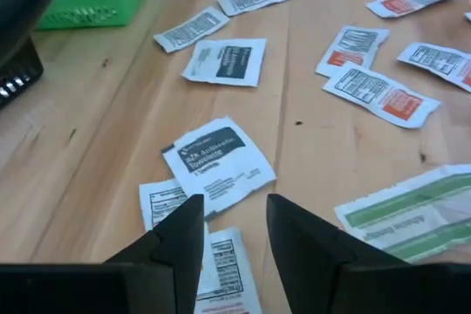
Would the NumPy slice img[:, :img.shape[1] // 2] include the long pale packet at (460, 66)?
no
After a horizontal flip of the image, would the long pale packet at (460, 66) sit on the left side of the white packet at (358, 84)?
yes
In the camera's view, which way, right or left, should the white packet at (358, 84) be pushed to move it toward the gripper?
left
